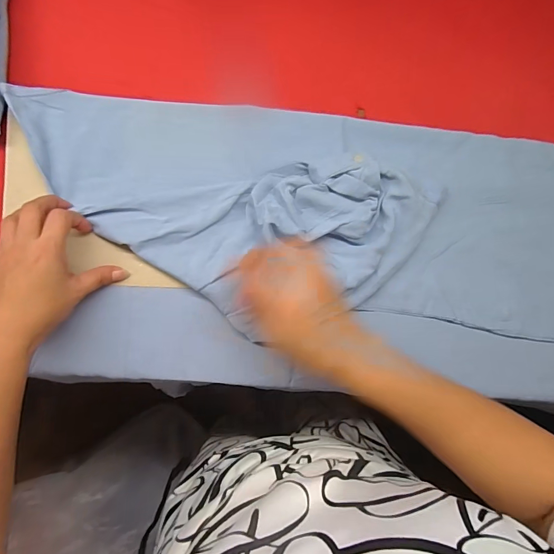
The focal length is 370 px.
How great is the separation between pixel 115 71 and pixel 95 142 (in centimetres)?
10.4

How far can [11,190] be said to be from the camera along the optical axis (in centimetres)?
38.9

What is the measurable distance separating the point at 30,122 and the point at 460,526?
49.2 cm

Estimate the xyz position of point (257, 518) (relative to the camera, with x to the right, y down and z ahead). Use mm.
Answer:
(-13, 153, 227)

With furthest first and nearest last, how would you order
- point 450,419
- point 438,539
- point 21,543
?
point 21,543
point 450,419
point 438,539

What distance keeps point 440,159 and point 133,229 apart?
1.145ft

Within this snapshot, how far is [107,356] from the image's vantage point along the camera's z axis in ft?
1.24

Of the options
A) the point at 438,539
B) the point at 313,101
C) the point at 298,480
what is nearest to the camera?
the point at 438,539

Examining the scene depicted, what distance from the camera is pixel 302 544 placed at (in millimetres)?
210

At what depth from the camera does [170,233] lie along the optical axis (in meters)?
0.39

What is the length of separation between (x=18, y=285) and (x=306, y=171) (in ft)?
0.97

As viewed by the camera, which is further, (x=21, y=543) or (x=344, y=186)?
(x=21, y=543)

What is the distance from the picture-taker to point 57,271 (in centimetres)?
32.6

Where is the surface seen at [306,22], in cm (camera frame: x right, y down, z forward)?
(3.7, -32.9, 49.7)

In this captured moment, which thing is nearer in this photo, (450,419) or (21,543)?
(450,419)

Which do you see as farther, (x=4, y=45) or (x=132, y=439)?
(x=132, y=439)

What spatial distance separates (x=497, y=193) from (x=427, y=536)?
374 mm

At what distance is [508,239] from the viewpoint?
43.3 cm

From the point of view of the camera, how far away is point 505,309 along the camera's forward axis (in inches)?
16.63

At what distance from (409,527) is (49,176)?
43.2 centimetres

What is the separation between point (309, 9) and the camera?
0.49 metres

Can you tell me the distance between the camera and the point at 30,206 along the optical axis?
1.107ft

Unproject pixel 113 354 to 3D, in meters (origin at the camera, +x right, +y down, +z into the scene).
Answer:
(-0.170, 0.082, 0.378)
